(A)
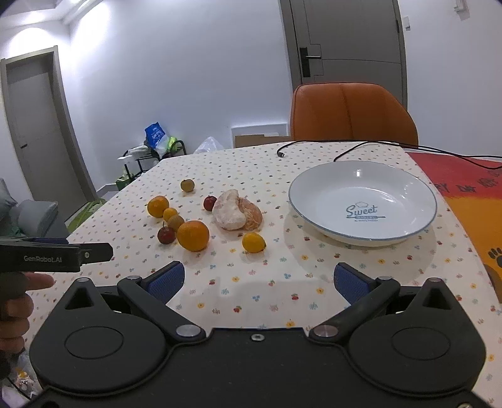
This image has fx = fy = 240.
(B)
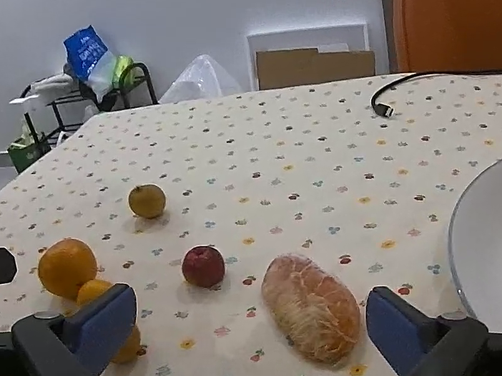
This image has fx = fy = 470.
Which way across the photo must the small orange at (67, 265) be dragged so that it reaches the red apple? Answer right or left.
right
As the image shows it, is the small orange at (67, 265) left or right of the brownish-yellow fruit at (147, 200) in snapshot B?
left
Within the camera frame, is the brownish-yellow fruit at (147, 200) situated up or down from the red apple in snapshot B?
up
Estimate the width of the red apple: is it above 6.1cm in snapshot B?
no
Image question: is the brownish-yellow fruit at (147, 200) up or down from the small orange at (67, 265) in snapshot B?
up
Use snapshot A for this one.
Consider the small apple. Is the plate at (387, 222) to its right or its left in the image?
right
